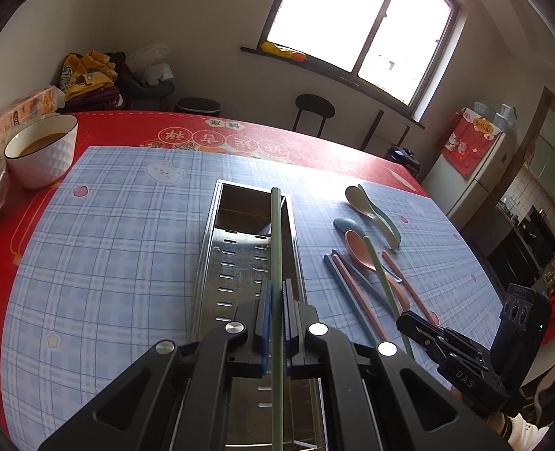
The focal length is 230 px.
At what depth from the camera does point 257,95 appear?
1.127 m

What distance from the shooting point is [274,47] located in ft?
3.073

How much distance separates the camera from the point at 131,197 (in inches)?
10.03

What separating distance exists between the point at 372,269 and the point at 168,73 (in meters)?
1.050

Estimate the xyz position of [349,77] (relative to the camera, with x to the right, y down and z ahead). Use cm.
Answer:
(49.1, -100.9, 123.6)

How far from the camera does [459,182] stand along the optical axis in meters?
1.396

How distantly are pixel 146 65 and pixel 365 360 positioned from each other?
113.9 cm

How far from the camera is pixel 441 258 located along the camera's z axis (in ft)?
1.335

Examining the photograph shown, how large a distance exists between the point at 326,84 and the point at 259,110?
443mm

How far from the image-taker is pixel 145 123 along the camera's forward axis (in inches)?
16.14

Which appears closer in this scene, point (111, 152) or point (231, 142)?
point (111, 152)

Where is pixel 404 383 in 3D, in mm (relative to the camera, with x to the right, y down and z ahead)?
(43, 52, 52)

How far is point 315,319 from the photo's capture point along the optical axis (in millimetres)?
89

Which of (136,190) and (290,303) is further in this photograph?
(136,190)

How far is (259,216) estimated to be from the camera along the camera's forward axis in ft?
1.003

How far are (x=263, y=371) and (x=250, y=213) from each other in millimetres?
247

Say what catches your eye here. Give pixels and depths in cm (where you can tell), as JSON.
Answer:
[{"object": "open steel utensil tray", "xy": [204, 247], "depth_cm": 19.4}, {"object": "green chopstick", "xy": [276, 232], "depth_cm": 15.3}, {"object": "white bowl", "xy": [44, 155]}]
